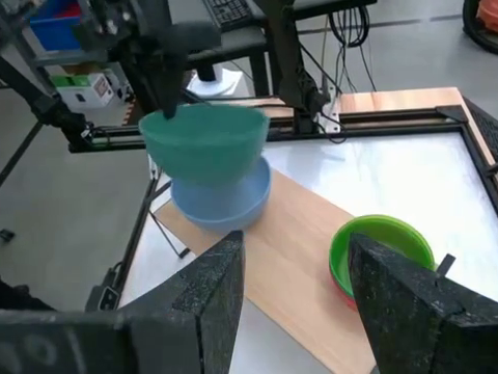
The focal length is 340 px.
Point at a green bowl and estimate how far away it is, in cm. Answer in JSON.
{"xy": [203, 144], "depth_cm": 33.2}
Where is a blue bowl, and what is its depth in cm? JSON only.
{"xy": [222, 208], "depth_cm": 47.2}
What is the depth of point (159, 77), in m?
0.40
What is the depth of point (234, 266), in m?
0.09
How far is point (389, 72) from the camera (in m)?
2.56
